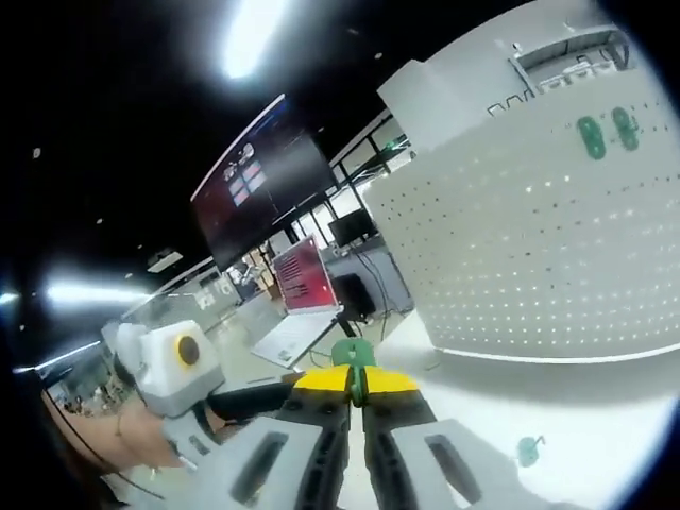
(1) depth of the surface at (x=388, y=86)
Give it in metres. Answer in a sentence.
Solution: The range from the camera to the surface at (x=388, y=86) is 2.272 m.
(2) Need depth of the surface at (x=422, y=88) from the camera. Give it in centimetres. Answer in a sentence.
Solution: The surface at (x=422, y=88) is at a depth of 204.3 cm.
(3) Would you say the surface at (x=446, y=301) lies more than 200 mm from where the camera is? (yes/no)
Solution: yes
